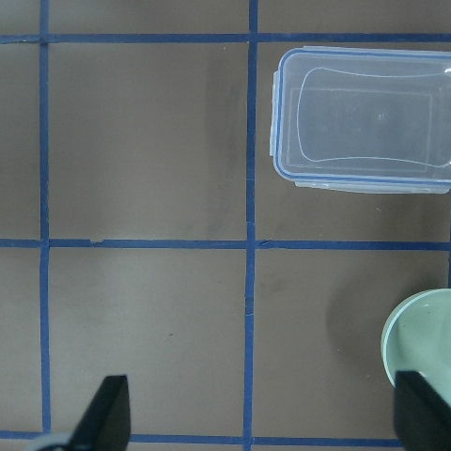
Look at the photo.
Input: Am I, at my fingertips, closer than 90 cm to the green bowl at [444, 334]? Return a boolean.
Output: True
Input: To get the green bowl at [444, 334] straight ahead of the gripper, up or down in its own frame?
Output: Down
